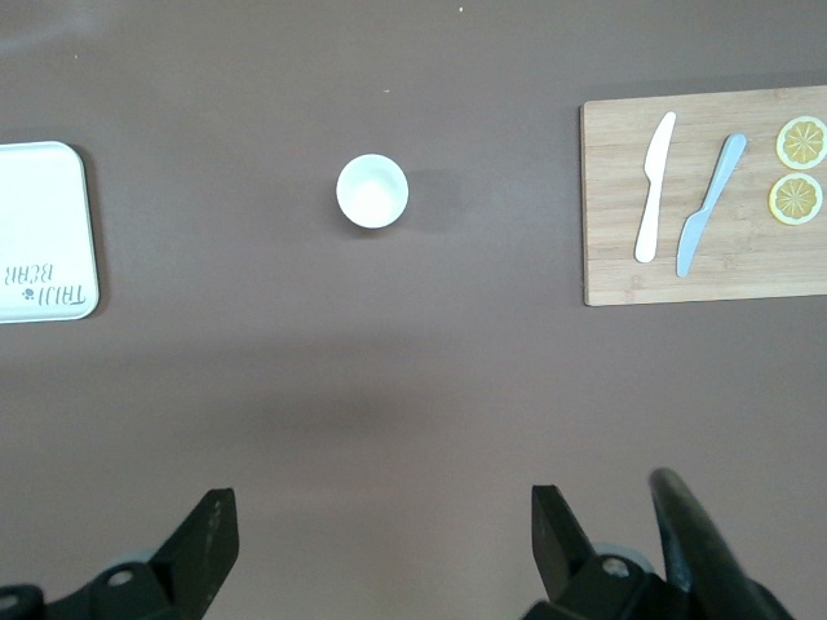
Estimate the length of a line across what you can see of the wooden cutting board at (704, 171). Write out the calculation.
Real size ≈ 23.6 cm
Edges: (701, 94), (711, 298)
Apparent size = √((711 − 701)² + (298 − 94)²) = 204 px
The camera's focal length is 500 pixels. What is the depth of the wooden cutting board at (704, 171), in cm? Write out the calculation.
Distance from the camera = focal length × real size / apparent size = 500 × 23.6 / 204 = 57.8 cm
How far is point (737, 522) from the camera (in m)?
0.630
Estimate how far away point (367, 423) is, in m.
0.637
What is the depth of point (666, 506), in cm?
11.2
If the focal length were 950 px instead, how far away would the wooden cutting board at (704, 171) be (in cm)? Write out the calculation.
Distance from the camera = focal length × real size / apparent size = 950 × 23.6 / 204 = 109.9 cm
